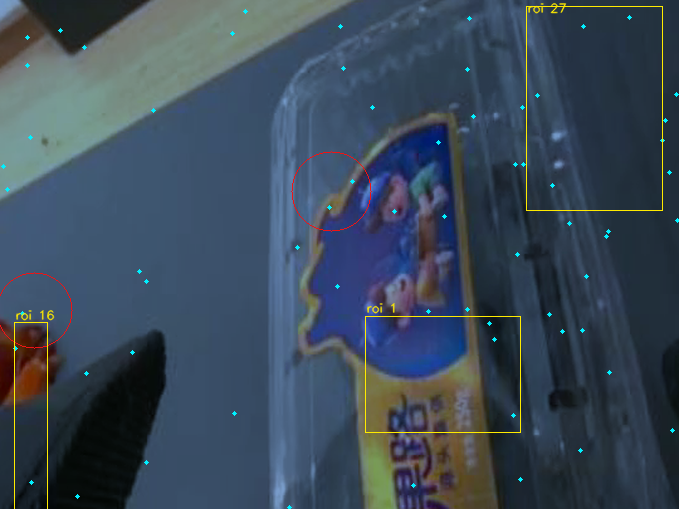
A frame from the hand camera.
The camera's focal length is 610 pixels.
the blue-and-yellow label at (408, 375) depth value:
7 inches.
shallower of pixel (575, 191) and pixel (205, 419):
Pixel (575, 191).
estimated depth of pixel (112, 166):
16 inches.
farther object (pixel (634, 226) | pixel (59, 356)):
Pixel (59, 356).
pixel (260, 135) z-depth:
13 inches.
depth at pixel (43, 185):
18 inches.
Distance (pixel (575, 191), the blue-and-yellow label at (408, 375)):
4 inches.
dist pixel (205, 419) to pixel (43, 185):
10 inches.
